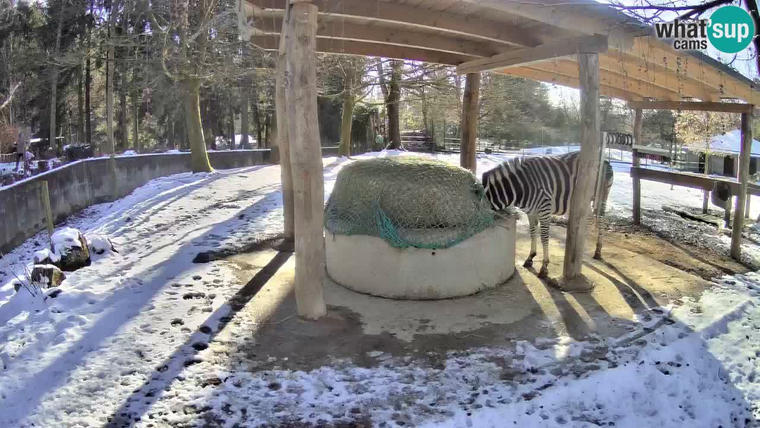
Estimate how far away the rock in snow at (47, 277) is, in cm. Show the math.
Edge pixels: (30, 276), (65, 276)
True size ≈ 39.6 cm
Apparent size = 65 − 30 = 35 px
Focal length ≈ 520 px
Distance from the camera = focal length × true size ÷ apparent size = 520 × 39.6 ÷ 35 = 588.3 cm
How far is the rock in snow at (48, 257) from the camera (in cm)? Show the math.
Edge pixels: (33, 256), (60, 257)
True size ≈ 33.3 cm
Apparent size = √((60 − 33)² + (257 − 256)²) = 27 px
Distance from the camera = focal length × true size ÷ apparent size = 520 × 33.3 ÷ 27 = 641.3 cm
